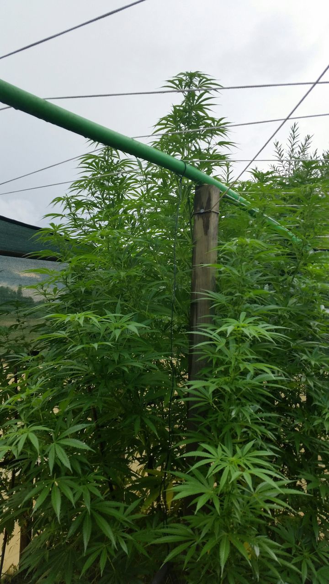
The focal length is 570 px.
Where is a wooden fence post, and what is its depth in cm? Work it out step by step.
Location: (201, 278)
Endpoints: (189, 448), (208, 185)
Apparent size = sqrt((208 - 189)^2 + (448 - 185)^2) = 264 px
Physical size: about 129.3 cm
Depth = focal length * physical size / apparent size = 570 * 129.3 / 264 = 279.2 cm
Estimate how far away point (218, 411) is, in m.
2.429
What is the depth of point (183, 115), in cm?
313.9
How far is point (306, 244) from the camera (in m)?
2.847
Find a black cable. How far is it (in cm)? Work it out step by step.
Location: (172, 354)
Endpoints: (166, 524), (179, 179)
Apparent size = sqrt((179 - 166)^2 + (524 - 179)^2) = 345 px
Physical size: about 165.9 cm
Depth = focal length * physical size / apparent size = 570 * 165.9 / 345 = 274.1 cm
